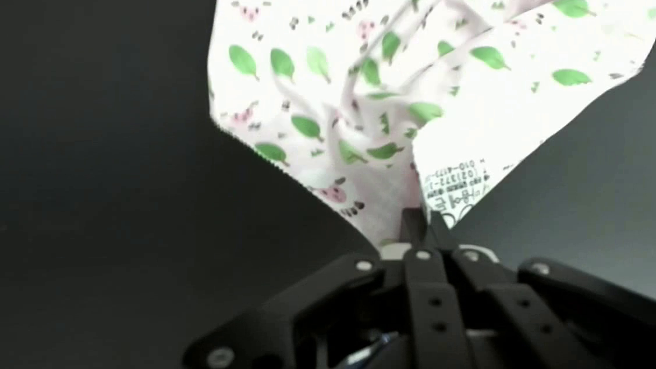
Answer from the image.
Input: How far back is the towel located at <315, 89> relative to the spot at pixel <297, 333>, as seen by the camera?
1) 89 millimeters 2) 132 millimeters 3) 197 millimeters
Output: 2
